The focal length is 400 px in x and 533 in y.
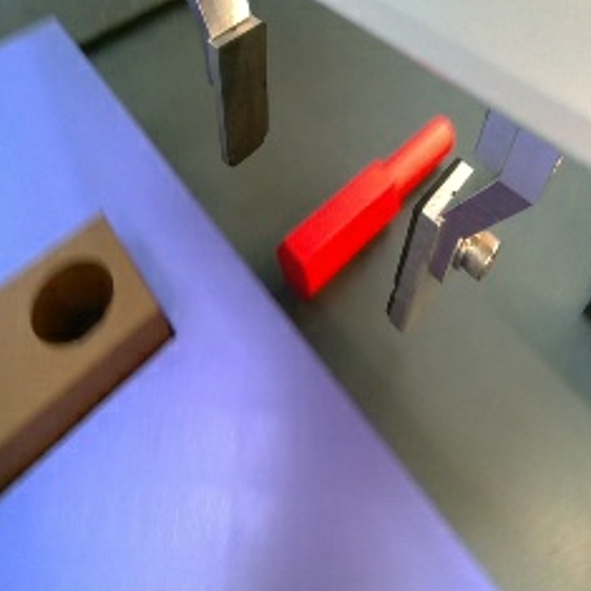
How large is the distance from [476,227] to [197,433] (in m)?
0.077

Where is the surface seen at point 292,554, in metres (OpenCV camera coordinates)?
(-0.001, 0.039, 0.079)

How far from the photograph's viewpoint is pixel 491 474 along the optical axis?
139 millimetres

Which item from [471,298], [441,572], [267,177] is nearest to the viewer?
[441,572]

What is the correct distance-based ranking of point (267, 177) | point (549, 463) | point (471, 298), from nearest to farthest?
point (549, 463) < point (471, 298) < point (267, 177)

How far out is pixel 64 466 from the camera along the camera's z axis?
0.085m

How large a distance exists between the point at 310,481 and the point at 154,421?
0.121ft

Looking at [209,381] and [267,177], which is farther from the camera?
[267,177]

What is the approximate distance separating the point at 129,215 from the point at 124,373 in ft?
0.131

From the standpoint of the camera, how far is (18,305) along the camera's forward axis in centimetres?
9.1

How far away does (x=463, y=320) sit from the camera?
0.543 feet

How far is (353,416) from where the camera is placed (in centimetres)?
9.1

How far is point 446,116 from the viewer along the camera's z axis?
8.76 inches

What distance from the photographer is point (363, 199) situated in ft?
0.546

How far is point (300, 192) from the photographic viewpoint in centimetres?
19.6

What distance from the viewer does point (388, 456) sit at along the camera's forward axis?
0.088 m

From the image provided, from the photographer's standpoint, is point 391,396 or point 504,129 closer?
point 504,129

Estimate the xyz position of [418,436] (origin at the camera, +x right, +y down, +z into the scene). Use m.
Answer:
(0.045, 0.039, 0.144)

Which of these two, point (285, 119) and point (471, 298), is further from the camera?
point (285, 119)

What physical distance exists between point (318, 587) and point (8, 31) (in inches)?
10.52

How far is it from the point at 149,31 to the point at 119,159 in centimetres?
16.7

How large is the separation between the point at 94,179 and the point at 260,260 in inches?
2.92

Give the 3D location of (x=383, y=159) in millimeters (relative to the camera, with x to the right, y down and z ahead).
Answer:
(46, -53, 207)
